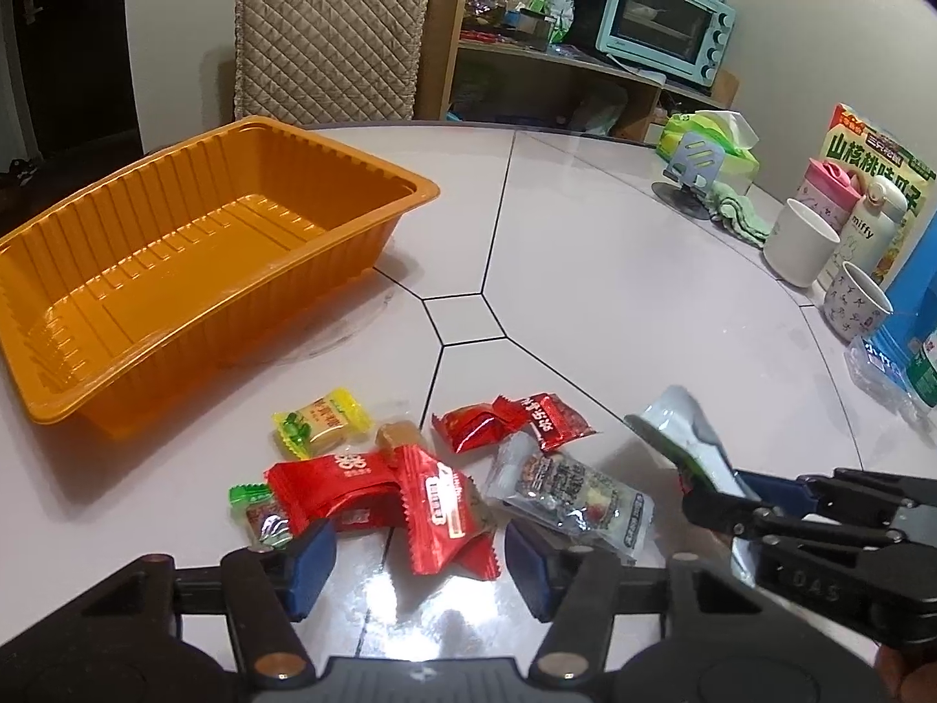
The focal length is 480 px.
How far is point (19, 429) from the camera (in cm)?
22.4
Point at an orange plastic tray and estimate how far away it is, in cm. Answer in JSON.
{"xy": [145, 281], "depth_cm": 30.6}
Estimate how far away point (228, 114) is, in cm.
110.8
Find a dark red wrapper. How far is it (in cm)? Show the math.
Location: (354, 489)
Edges: (331, 454), (338, 530)
Span in pixels = sqrt((338 - 331)^2 + (530 - 454)^2) = 76 px
Real span ≈ 3.4 cm
Distance = focal length * real span / span in pixels = 480 * 3.4 / 76 = 21.5 cm
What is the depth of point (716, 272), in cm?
42.4
